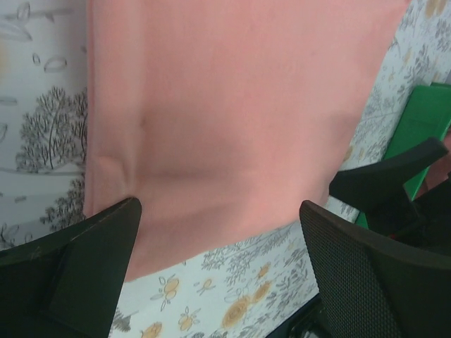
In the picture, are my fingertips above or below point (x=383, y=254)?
above
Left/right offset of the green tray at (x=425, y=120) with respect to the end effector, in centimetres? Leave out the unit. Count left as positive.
-29.5
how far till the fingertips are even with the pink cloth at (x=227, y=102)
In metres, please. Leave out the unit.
0.053
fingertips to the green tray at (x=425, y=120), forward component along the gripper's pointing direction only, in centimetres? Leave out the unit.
22.8
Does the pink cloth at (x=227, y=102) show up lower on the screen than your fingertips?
no
